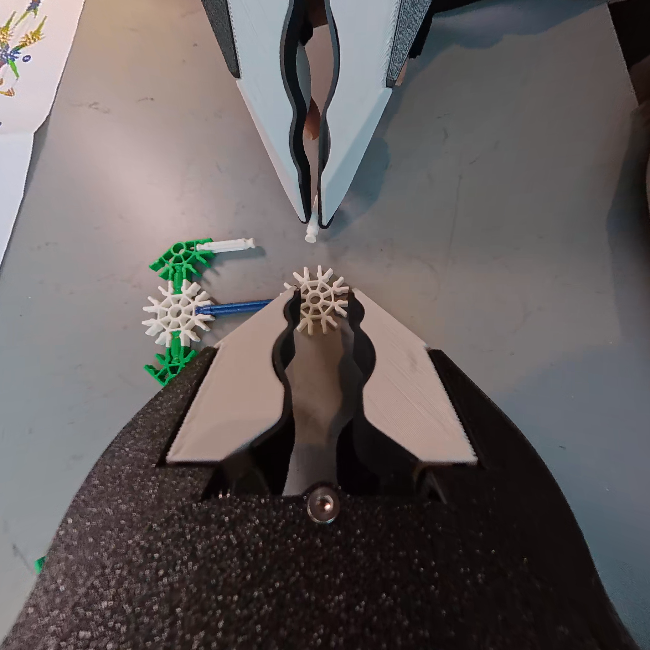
Q: Estimate how far from the lens the grey table at pixel <505, 239> is. Answer in inches. Roughly is fine.
A: 6 inches.
Q: How far off is the white snowflake connector at pixel <321, 302> from whoever took this picture (inches)? Roughly is fine.
A: 6 inches.
Q: How much distance separates the camera from the white instruction sheet at pixel <13, 73> (inches)? Roughly is fine.
A: 8 inches.
Q: How much farther from the viewer is the blue rod at pixel <238, 308> than the spot at <125, 461> (inches)? Roughly is fine.
A: 4 inches.
